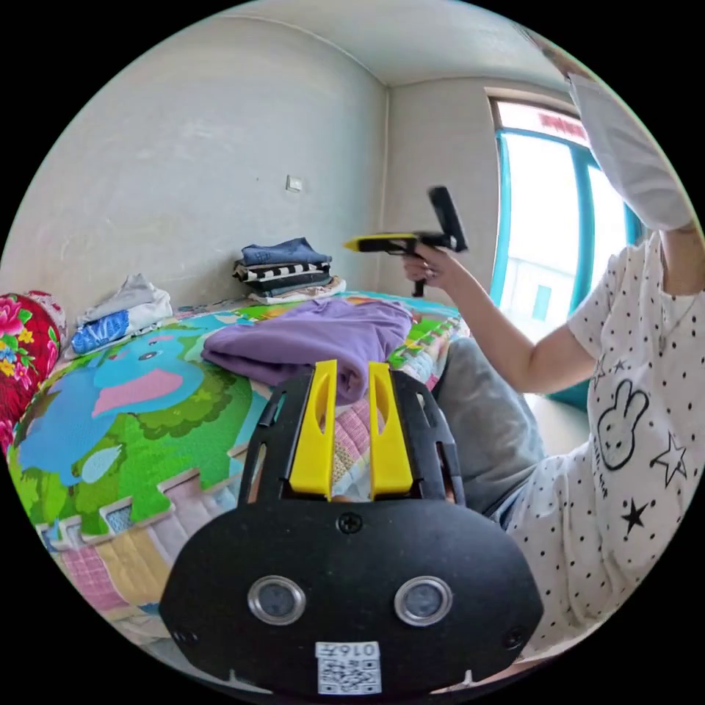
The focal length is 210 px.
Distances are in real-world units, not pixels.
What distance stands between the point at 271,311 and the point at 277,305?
0.119 meters

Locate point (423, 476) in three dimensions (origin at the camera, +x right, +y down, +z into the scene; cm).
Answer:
(2.3, 4.0, 6.1)

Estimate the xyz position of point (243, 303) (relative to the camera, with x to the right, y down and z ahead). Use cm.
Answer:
(-59.2, -28.2, 96.3)

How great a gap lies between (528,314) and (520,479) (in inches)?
80.15

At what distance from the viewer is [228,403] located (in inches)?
9.71

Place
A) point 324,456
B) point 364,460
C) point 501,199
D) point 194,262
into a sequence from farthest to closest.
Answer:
1. point 501,199
2. point 194,262
3. point 364,460
4. point 324,456

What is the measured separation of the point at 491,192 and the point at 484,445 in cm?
214.4

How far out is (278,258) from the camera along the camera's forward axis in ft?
2.831

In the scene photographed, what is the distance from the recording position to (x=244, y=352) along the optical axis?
0.910ft

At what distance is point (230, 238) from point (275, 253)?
0.408 meters

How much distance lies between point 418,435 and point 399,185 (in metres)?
2.534

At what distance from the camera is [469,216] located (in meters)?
1.491

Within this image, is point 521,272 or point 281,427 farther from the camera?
point 521,272

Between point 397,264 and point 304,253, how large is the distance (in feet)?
4.778

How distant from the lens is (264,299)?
896 millimetres

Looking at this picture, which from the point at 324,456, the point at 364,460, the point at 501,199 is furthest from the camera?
the point at 501,199

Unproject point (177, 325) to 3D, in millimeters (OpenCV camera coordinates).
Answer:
(-646, -115, 572)

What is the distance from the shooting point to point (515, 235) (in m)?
1.421

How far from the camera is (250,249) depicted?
0.890m

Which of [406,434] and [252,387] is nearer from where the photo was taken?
[406,434]

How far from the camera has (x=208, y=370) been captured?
1.025ft

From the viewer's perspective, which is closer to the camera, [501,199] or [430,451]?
[430,451]

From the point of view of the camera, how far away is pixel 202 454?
0.169 meters
